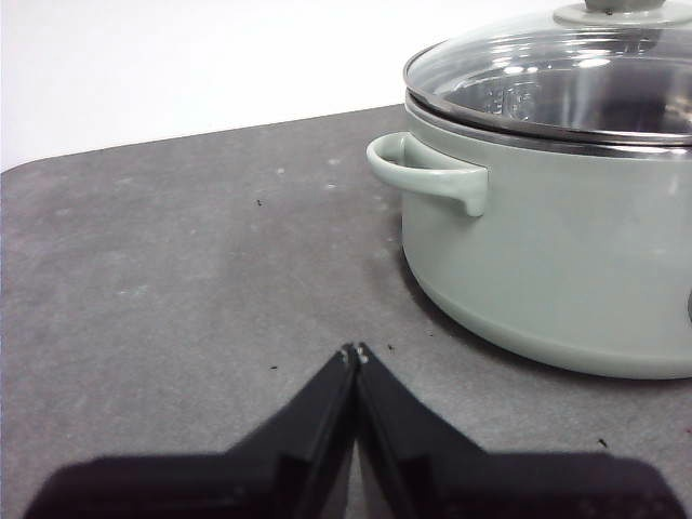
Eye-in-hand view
> how far away is point (302, 48) from the camera in this shot
In meters, please.
Along the camera's viewing axis, point (302, 48) is 0.719 m out.
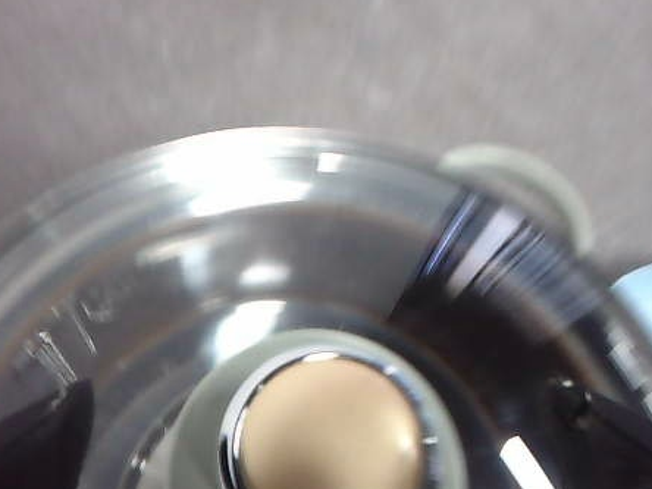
> how far away is point (157, 323) from the camera in this shot
In meters, please.
Along the camera's viewing axis, point (157, 323) is 0.240 m out.
